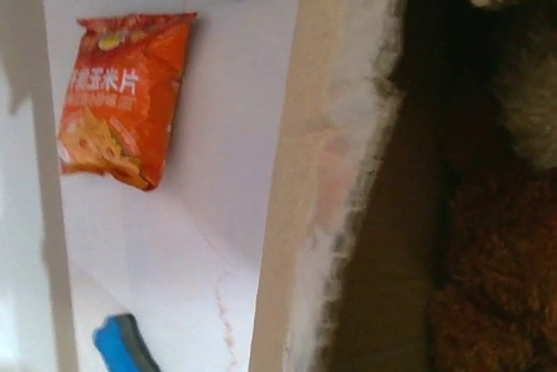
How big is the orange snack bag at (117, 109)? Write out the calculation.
Real size ~ 12.8 cm
Edges: (105, 174), (137, 14)
Size in pixels = sqrt((137 - 105)**2 + (174 - 14)**2) = 163 px
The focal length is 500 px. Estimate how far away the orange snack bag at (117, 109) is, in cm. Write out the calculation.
Distance from the camera = focal length * real size / size in pixels = 500 * 12.8 / 163 = 39.3 cm
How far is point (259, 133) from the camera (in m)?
0.34
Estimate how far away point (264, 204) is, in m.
0.34
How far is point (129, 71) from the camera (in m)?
0.36
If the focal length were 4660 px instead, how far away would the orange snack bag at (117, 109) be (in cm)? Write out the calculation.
Distance from the camera = focal length * real size / size in pixels = 4660 * 12.8 / 163 = 365.9 cm
